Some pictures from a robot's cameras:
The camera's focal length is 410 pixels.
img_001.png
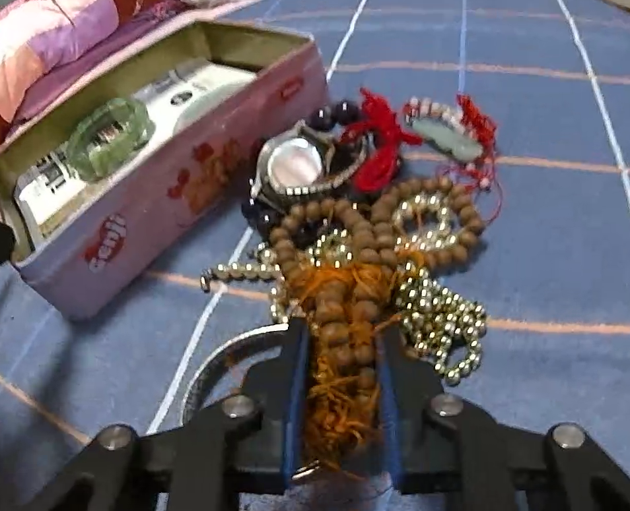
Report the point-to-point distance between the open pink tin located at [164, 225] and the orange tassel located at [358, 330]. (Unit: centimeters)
Measured point to point, the open pink tin located at [164, 225] and the orange tassel located at [358, 330] are 11.6 cm apart.
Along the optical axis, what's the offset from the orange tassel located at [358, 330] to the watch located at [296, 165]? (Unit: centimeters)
From the camera, the watch located at [296, 165] is more distant than the orange tassel located at [358, 330] by 6.9 cm.
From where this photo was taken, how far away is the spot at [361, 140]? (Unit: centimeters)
In this image, the depth of the spot at [361, 140] is roughly 18.0 cm.
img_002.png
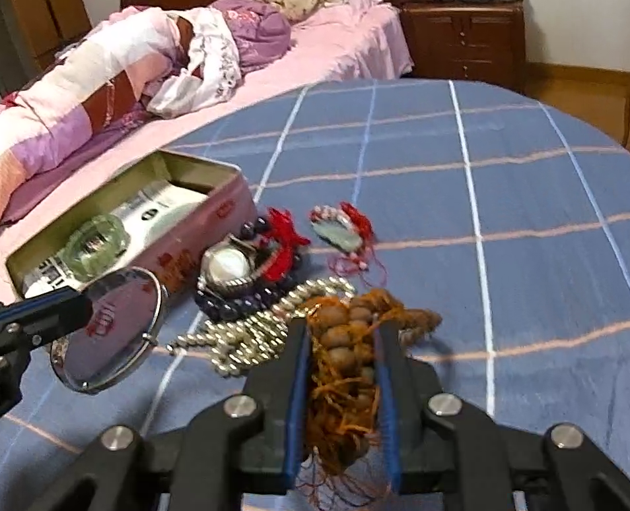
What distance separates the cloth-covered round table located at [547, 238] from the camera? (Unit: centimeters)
The depth of the cloth-covered round table located at [547, 238] is 23.2 cm.
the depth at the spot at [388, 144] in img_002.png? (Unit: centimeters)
The distance from the camera to the spot at [388, 144] in img_002.png is 36.0 cm.
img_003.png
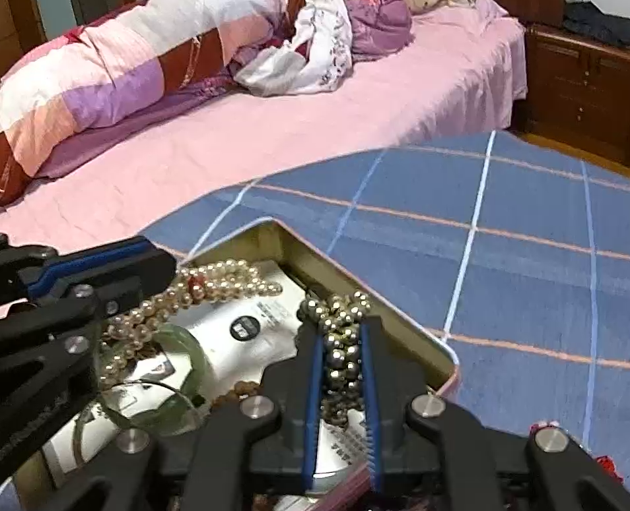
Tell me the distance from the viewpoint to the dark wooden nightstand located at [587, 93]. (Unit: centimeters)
The dark wooden nightstand located at [587, 93] lies at roughly 117.6 cm from the camera.
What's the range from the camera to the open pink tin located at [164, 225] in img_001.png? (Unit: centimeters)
The open pink tin located at [164, 225] in img_001.png sits 18.5 cm from the camera.
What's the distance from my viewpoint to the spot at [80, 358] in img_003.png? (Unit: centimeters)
The spot at [80, 358] in img_003.png lies at roughly 9.2 cm from the camera.
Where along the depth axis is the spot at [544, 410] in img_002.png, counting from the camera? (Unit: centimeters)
Seen from the camera, the spot at [544, 410] in img_002.png lies at a depth of 15.7 cm.
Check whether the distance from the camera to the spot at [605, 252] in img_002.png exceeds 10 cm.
yes
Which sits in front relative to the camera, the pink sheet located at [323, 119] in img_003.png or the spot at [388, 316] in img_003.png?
Out of the pink sheet located at [323, 119] in img_003.png and the spot at [388, 316] in img_003.png, closest to the camera is the spot at [388, 316] in img_003.png.
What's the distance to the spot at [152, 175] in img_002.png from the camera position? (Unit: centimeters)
Measured from the camera, the spot at [152, 175] in img_002.png is 39.4 cm away.
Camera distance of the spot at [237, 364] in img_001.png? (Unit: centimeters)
Seen from the camera, the spot at [237, 364] in img_001.png lies at a depth of 15.3 cm.
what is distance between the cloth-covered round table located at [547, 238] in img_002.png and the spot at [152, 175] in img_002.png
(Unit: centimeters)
Measured point to point, the cloth-covered round table located at [547, 238] in img_002.png and the spot at [152, 175] in img_002.png are 36.7 cm apart.
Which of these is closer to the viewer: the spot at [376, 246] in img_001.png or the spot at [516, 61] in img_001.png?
Of the spot at [376, 246] in img_001.png and the spot at [516, 61] in img_001.png, the shallower in depth is the spot at [376, 246] in img_001.png.
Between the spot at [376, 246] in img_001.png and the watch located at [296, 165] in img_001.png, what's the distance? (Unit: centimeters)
The distance from the spot at [376, 246] in img_001.png to the watch located at [296, 165] in img_001.png is 6.6 cm.
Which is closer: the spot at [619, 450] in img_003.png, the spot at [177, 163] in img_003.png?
From the camera's viewpoint, the closer of the spot at [619, 450] in img_003.png and the spot at [177, 163] in img_003.png is the spot at [619, 450] in img_003.png.
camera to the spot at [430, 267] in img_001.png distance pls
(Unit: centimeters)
Relative to the camera, the spot at [430, 267] in img_001.png sits at a depth of 15.2 cm.
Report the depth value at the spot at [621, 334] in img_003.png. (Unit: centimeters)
Seen from the camera, the spot at [621, 334] in img_003.png lies at a depth of 19.0 cm.
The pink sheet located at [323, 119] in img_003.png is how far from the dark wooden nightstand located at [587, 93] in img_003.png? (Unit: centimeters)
Straight-line distance, the dark wooden nightstand located at [587, 93] in img_003.png to the pink sheet located at [323, 119] in img_003.png: 113.6 cm.
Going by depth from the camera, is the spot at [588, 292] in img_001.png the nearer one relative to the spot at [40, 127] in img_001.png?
yes
